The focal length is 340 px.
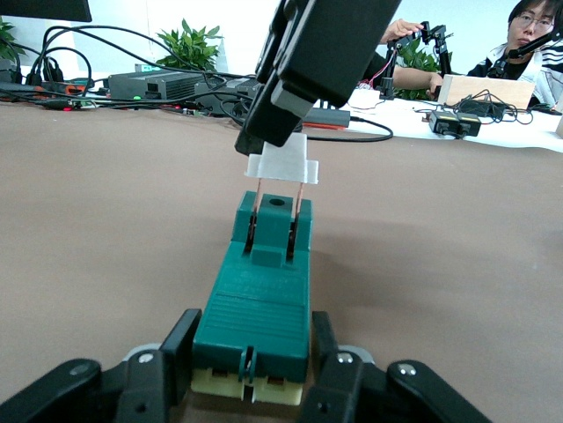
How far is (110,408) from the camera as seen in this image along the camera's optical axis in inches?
4.11

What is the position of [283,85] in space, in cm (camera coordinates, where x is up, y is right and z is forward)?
(5.6, 0.0, 14.6)

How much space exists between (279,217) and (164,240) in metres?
0.104

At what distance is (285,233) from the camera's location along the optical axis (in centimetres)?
17.8

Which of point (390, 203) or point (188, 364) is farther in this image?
point (390, 203)

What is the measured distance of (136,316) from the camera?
173mm

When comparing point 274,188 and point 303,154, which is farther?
point 274,188

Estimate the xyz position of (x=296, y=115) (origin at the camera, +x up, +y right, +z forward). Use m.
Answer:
(0.046, 0.006, 0.156)

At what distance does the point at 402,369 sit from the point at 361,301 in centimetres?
9.0

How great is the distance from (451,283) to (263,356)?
15.1 cm

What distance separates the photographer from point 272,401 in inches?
5.16

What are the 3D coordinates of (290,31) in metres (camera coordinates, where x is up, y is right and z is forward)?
(0.087, 0.003, 0.159)

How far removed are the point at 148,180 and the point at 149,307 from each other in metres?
0.188

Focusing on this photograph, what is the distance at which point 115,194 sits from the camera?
0.302m

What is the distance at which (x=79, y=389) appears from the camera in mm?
100

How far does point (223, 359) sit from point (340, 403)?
5.3cm

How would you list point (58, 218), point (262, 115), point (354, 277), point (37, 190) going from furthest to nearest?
point (37, 190) > point (58, 218) > point (354, 277) > point (262, 115)

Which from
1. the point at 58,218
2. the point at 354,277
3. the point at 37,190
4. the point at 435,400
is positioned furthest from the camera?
the point at 37,190

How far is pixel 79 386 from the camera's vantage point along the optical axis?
0.100m

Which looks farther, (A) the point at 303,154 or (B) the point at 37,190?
(B) the point at 37,190

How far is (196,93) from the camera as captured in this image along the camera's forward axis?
66.5 centimetres

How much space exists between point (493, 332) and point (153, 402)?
0.573 ft

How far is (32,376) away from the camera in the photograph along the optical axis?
0.139 meters
